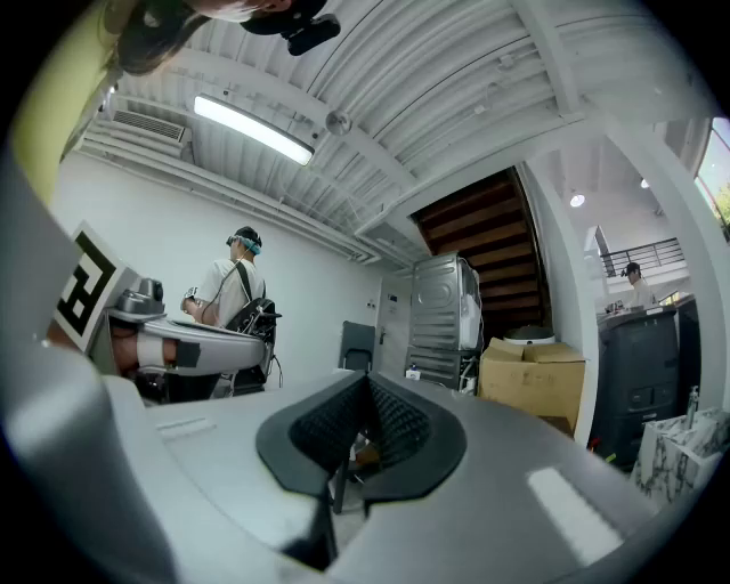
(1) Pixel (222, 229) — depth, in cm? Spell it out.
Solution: One hundred eighty-five centimetres
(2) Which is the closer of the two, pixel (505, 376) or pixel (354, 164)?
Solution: Pixel (505, 376)
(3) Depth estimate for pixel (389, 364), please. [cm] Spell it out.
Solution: Three hundred twenty-two centimetres
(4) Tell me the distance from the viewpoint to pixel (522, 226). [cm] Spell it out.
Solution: One hundred forty-two centimetres
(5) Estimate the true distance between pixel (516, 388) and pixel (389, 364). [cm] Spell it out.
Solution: Two hundred eighty-two centimetres
